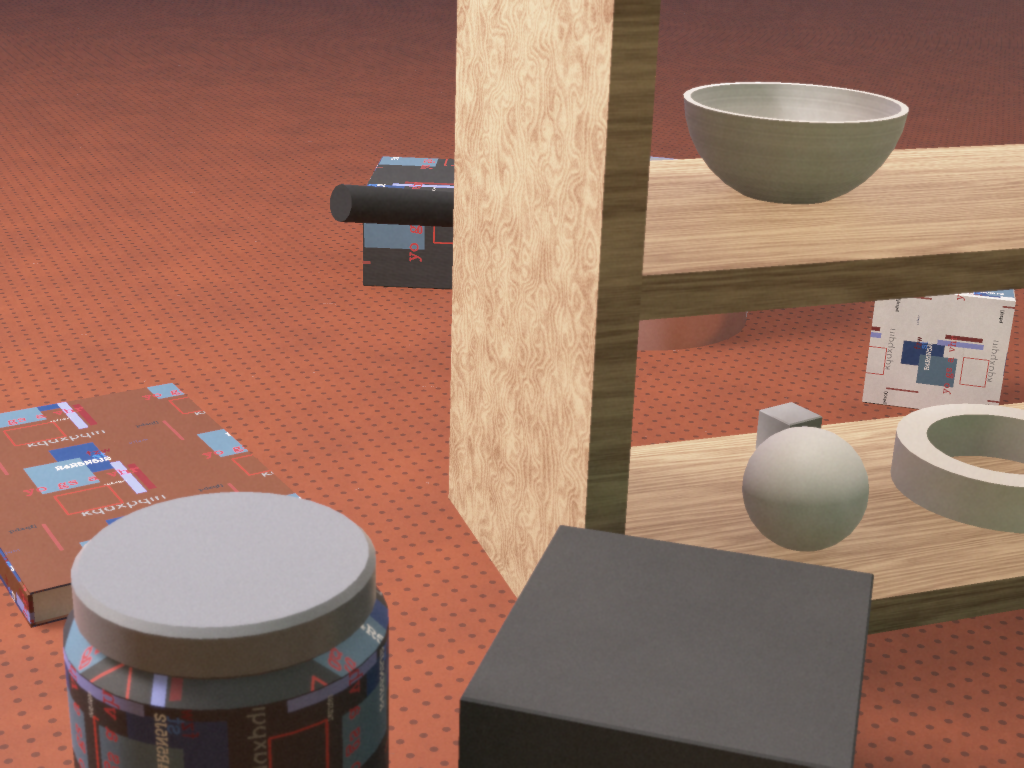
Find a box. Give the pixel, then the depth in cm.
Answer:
(939, 349), 86.1 cm

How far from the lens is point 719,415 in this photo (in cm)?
85.9

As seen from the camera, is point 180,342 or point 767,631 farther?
point 180,342

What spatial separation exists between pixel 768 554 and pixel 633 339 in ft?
0.557

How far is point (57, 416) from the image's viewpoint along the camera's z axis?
0.783 meters

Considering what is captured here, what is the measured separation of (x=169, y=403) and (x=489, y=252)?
0.254m

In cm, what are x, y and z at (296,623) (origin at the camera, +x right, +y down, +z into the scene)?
(-5.4, 6.0, 35.9)

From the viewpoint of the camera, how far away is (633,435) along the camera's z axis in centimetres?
82.6

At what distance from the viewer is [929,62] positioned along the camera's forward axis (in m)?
2.231

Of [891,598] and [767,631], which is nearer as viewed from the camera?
[767,631]

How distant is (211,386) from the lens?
34.49 inches

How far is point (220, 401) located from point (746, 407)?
0.315 meters

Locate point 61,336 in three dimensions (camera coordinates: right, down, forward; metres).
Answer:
(-0.297, -0.031, 0.950)

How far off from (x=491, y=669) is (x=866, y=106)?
35.2 centimetres

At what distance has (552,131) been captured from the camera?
55.3cm

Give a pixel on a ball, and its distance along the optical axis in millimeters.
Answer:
(805, 489), 630 millimeters

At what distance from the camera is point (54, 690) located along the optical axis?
56.9 centimetres

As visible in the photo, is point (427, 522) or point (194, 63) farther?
point (194, 63)

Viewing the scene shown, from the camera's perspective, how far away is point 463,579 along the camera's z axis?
0.663 m
